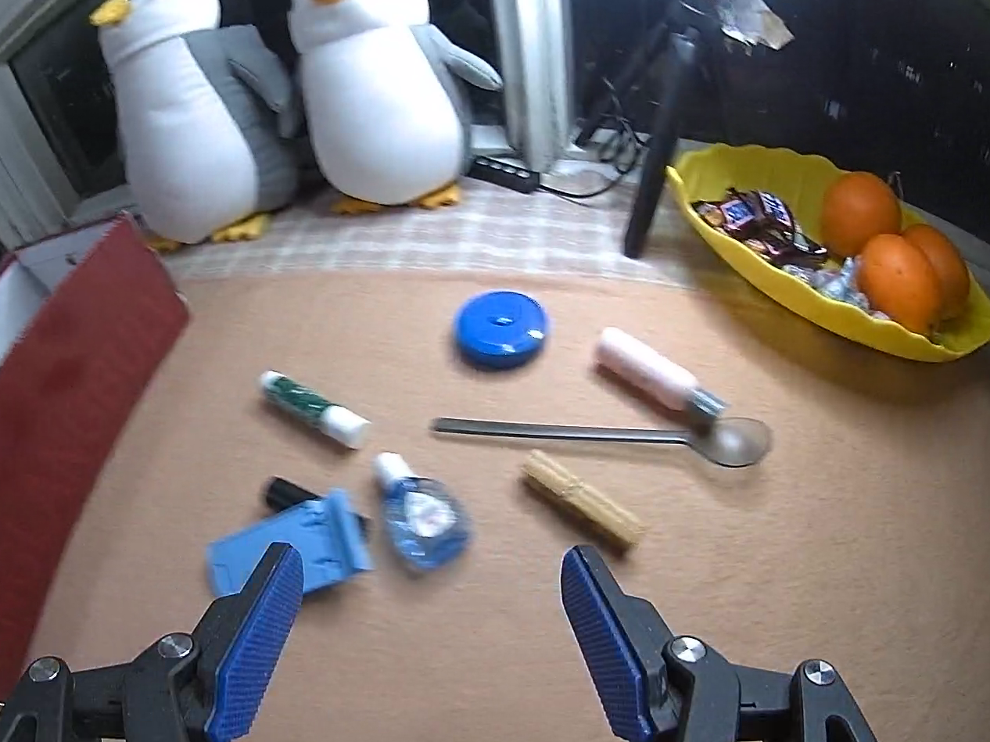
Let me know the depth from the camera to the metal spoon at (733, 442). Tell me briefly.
Close to 19.3 cm.

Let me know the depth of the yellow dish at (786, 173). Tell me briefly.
Close to 26.9 cm.

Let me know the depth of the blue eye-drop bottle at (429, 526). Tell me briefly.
Close to 19.0 cm.

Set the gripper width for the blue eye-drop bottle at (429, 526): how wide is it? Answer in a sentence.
I'd say 2.9 cm.

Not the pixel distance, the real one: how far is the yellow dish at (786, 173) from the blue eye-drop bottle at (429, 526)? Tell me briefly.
~38.4 cm

